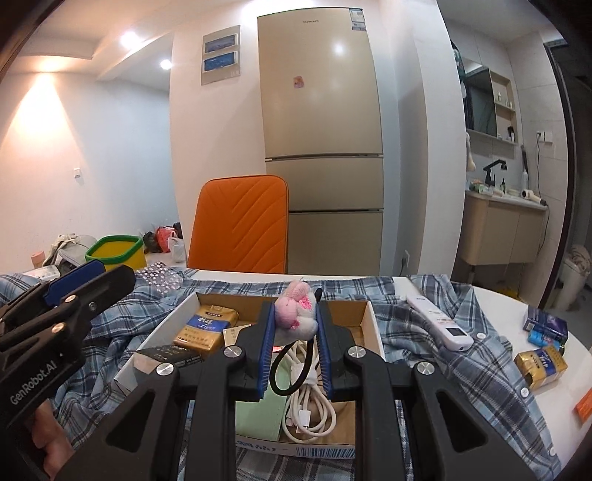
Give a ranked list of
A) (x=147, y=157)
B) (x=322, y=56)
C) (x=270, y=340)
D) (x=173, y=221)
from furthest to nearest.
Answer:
(x=173, y=221)
(x=147, y=157)
(x=322, y=56)
(x=270, y=340)

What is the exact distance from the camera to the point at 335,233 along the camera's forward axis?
1035 millimetres

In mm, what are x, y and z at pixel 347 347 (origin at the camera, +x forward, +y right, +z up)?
(84, 21, -39)

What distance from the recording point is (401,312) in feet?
0.90

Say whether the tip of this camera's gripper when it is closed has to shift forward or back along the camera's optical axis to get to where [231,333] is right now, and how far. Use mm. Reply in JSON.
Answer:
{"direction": "forward", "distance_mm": 114}

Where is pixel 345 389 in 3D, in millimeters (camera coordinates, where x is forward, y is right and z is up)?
(65, 17, -47)

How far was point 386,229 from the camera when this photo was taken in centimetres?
152.3

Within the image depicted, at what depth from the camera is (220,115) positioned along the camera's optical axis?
1358 millimetres

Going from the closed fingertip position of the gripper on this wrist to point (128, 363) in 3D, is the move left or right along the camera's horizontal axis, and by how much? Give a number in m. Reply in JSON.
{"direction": "left", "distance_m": 0.168}

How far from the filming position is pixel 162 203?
9.395 feet

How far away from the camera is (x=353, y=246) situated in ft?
3.43

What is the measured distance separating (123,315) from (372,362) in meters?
0.34

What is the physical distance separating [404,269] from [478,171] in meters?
0.96

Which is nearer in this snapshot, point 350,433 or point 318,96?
point 350,433

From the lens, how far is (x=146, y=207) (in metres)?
2.61

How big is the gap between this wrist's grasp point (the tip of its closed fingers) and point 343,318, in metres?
0.17

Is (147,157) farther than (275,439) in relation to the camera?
Yes

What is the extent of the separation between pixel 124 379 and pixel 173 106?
1.93 m

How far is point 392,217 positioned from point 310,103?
98.2 cm

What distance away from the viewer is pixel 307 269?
3.694 feet

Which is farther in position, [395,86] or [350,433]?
[395,86]

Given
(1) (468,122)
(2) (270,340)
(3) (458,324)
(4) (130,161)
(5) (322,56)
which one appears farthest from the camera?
(4) (130,161)

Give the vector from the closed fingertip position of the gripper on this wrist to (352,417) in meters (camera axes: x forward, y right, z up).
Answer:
(0.027, 0.048, -0.112)

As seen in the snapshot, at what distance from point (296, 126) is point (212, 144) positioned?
0.87 m

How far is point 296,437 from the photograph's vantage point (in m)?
0.13

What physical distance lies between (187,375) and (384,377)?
67mm

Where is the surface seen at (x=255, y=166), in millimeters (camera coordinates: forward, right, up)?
(1473, -280, 572)
